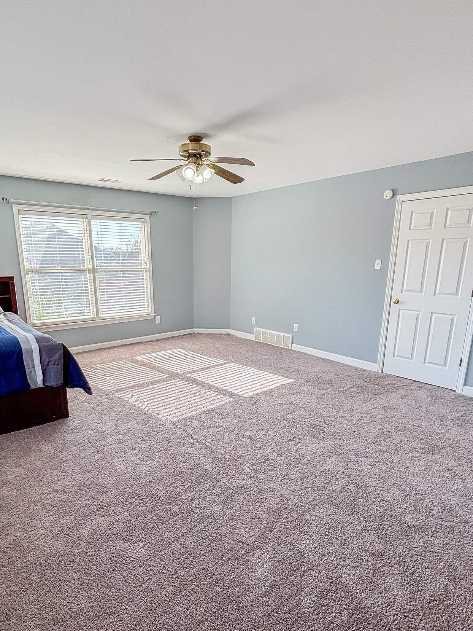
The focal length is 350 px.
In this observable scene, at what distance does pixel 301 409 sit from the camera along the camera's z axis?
3.43 metres

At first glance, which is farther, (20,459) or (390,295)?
(390,295)

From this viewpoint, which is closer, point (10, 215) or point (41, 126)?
point (41, 126)

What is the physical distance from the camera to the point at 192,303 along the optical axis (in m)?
6.65

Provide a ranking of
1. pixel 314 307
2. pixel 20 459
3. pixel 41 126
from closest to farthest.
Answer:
pixel 20 459
pixel 41 126
pixel 314 307

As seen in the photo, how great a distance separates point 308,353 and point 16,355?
396 cm

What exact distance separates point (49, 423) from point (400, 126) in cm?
384

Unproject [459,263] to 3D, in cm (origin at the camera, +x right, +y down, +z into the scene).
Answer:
(227, -50, 395)

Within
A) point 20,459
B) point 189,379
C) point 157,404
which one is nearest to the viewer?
point 20,459

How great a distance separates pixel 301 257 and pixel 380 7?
379 centimetres

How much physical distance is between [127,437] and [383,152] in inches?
144

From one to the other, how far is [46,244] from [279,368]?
3608 millimetres

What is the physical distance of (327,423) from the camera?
3169mm

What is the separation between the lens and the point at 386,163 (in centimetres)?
431

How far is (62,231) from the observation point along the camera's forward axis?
4.93 metres

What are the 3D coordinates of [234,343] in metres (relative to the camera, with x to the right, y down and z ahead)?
(-0.08, 0.52, 5.94)

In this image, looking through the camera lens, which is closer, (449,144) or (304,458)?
(304,458)

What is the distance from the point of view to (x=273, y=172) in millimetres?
4569

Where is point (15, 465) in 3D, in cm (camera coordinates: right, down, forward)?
(-160, 109, 232)

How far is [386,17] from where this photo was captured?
5.68 ft

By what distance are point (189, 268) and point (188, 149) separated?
3469 millimetres

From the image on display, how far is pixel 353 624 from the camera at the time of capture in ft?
4.51

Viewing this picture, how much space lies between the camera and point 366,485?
7.57 feet
